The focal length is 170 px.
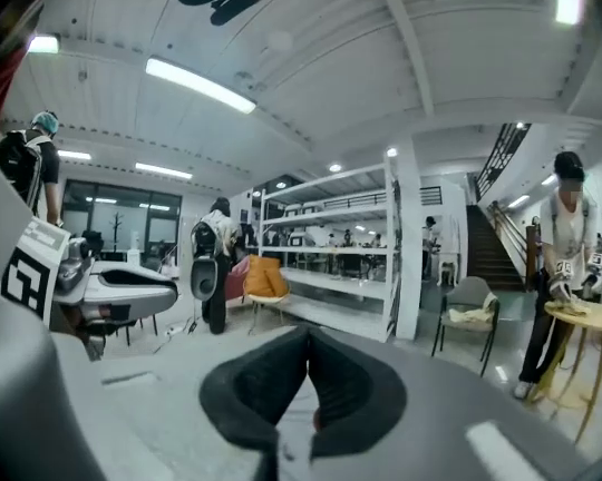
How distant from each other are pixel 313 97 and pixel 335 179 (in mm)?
1142

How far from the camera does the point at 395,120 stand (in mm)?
1863

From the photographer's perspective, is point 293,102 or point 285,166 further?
point 285,166

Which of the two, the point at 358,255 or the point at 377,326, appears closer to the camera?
the point at 377,326

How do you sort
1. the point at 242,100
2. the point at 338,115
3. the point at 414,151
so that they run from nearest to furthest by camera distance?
the point at 242,100 → the point at 414,151 → the point at 338,115

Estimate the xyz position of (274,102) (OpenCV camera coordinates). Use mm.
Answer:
(-366, -1842, 1875)

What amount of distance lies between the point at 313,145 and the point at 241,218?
4.149 m

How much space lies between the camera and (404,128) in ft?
5.915

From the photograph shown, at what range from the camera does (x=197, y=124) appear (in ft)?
7.047

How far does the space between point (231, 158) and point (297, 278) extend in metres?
2.969

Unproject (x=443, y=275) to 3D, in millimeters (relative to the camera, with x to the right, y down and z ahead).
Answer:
(3369, 829, 3183)

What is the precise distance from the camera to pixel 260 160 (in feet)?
11.407

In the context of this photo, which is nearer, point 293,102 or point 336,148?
point 293,102

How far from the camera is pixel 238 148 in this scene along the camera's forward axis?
2977 mm

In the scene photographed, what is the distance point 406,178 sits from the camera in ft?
5.867

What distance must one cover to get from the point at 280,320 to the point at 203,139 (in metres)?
3.343

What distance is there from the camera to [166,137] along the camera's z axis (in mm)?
2312

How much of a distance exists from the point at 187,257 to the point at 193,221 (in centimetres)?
113.4

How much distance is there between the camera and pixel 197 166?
341.4 cm

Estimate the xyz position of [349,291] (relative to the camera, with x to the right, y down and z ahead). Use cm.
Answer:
(51.2, 53.9, 168.7)

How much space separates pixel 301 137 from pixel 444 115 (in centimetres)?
217.4

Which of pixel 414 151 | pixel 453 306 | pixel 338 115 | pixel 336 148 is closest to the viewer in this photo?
pixel 453 306

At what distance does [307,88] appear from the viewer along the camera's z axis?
1625 mm
